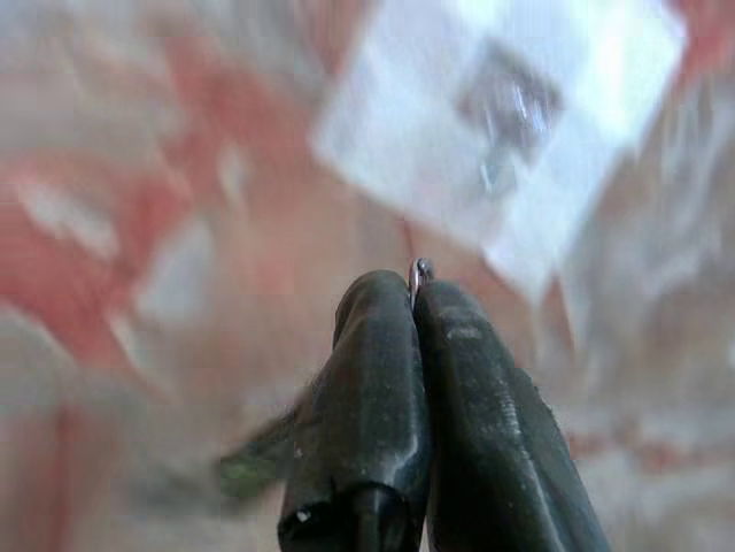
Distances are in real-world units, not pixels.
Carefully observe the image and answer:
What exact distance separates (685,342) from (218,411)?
22.2 cm

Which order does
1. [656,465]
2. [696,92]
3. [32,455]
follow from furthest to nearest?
[656,465] → [696,92] → [32,455]

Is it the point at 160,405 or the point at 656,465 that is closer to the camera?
the point at 160,405

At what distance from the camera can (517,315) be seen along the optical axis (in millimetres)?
189

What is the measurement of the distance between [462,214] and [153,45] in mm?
104

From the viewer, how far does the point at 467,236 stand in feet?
0.536

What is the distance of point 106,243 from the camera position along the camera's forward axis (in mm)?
133

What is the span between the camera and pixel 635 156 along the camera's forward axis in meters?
0.176

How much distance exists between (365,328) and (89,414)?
123 millimetres

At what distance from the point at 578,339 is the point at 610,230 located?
52mm

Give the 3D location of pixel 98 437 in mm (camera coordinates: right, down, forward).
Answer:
(-86, 54, 149)

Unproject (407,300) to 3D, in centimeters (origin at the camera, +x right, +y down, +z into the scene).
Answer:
(0.8, 0.5, 8.2)

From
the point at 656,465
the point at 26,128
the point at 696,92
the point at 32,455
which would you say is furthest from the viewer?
the point at 656,465

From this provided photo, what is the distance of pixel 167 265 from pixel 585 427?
211mm

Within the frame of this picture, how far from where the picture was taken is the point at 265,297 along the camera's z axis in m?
0.149

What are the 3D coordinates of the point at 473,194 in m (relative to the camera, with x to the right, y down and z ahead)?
(0.037, -0.026, 0.157)

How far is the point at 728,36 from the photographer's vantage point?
0.551 feet

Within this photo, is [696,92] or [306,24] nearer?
[306,24]

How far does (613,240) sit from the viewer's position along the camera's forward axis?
19.1cm

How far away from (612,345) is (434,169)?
0.444 feet

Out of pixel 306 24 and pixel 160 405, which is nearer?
pixel 306 24

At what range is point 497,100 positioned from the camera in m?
0.146

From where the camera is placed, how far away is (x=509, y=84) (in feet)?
0.477
